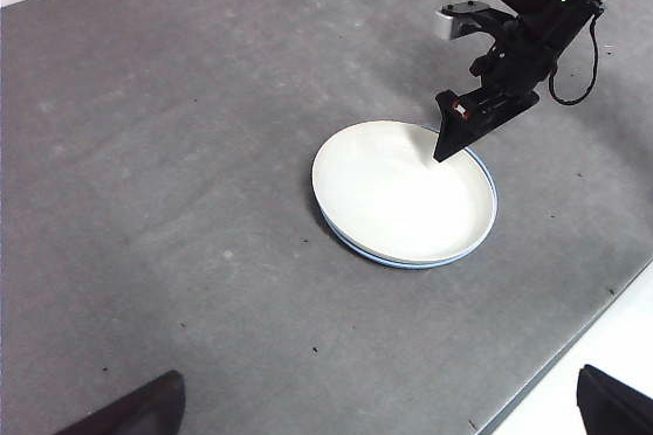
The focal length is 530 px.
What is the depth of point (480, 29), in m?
0.53
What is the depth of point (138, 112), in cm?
62.3
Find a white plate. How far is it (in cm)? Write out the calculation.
Pixel: (410, 208)
Edges: (319, 153), (484, 235)
Size in the image = √((484 - 319)² + (235 - 153)²) = 184 px
Real size ≈ 20.2 cm
Distance = focal length · real size / size in the image = 530 · 20.2 / 184 = 58.2 cm
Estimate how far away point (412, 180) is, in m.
0.60
